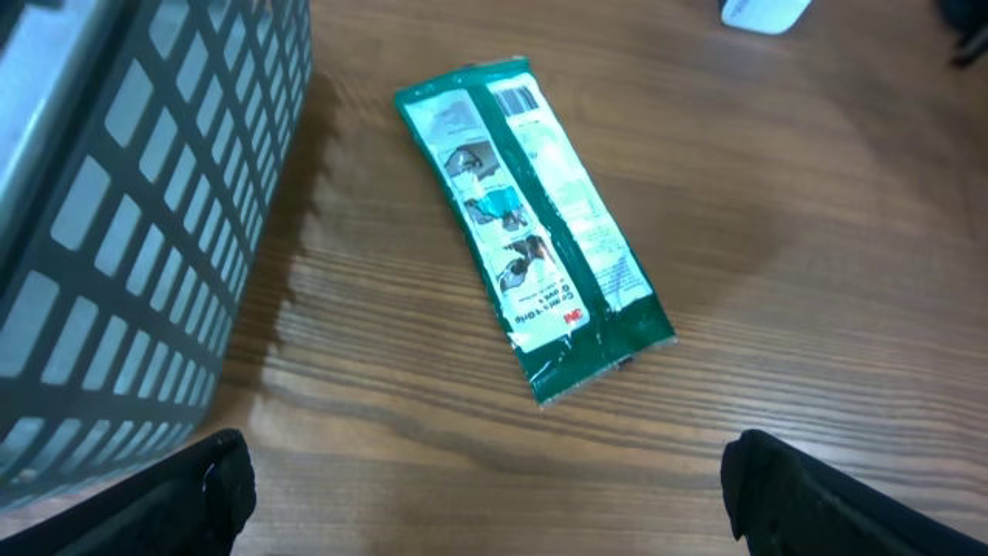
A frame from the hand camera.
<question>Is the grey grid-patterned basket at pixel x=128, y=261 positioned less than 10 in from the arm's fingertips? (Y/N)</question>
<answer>Y</answer>
